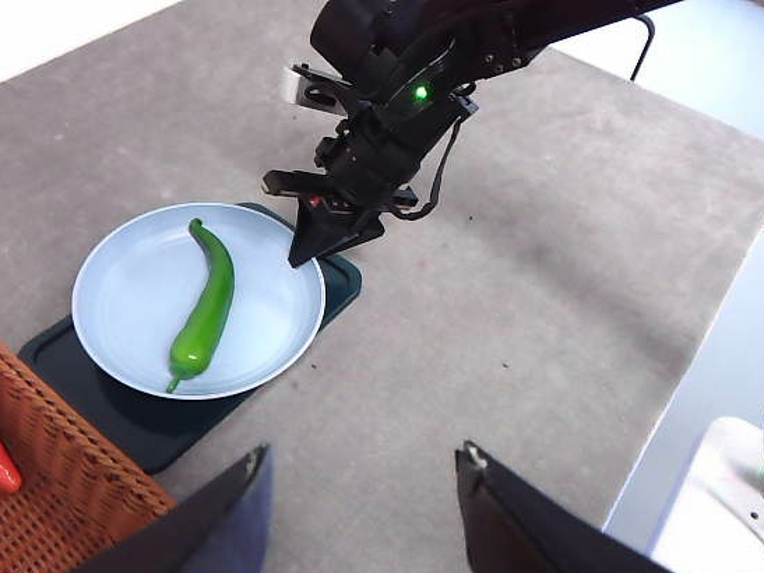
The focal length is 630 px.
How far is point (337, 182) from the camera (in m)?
0.483
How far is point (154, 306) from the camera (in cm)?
55.6
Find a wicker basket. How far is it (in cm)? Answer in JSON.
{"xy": [84, 496], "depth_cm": 42.4}
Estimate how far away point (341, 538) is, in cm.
44.9
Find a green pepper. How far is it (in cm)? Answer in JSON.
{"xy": [196, 343], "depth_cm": 50.8}
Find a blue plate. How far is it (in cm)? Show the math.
Location: (140, 280)
Edges: (73, 301), (324, 301)
Size in pixels = 324 − 73 = 251 px
True size ≈ 20.5 cm
Depth = focal length × true size / size in pixels = 630 × 20.5 / 251 = 51.5 cm
